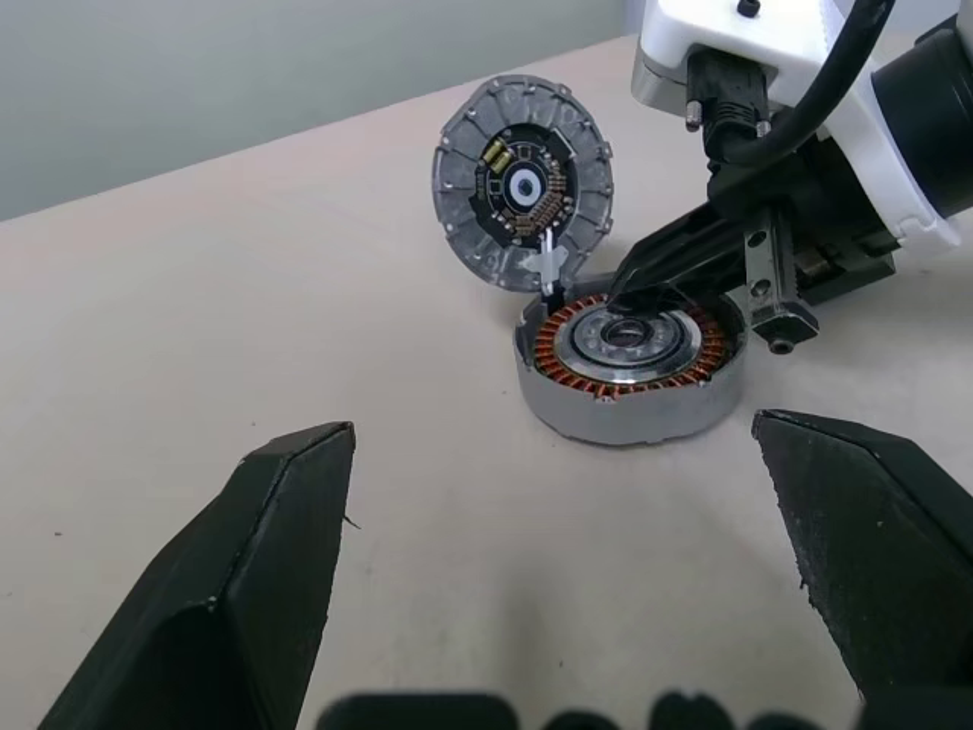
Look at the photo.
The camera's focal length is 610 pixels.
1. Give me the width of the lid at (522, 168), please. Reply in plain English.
6.8 cm, roughly.
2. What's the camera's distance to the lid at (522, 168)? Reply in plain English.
It's about 22.7 cm away.
